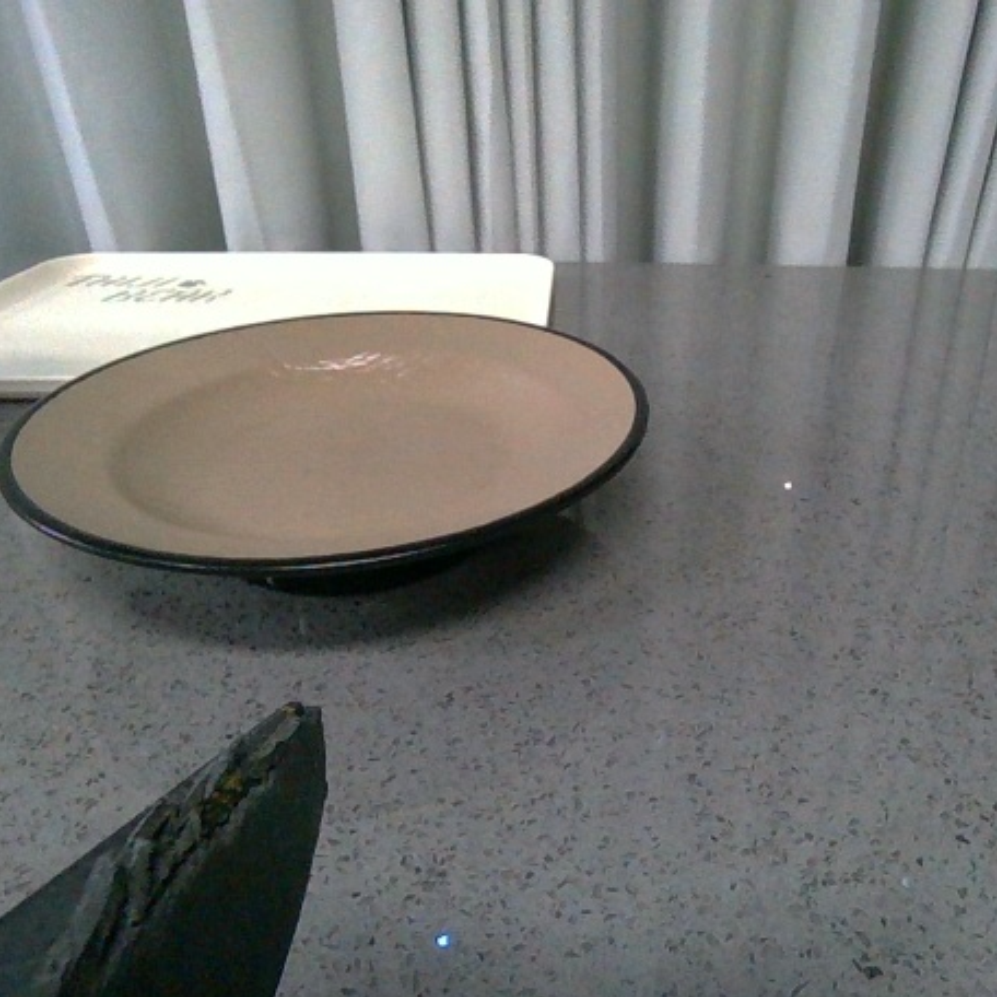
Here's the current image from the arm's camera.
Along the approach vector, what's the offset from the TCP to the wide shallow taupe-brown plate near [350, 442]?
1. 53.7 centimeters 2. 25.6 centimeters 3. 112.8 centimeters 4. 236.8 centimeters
2. 25.6 centimeters
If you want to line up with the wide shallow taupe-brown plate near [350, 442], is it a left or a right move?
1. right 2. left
2. left
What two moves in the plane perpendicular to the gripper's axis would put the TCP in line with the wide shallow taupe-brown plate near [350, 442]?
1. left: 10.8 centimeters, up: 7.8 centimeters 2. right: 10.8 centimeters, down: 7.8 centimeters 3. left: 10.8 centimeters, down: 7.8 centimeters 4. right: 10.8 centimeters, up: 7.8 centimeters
3. left: 10.8 centimeters, down: 7.8 centimeters
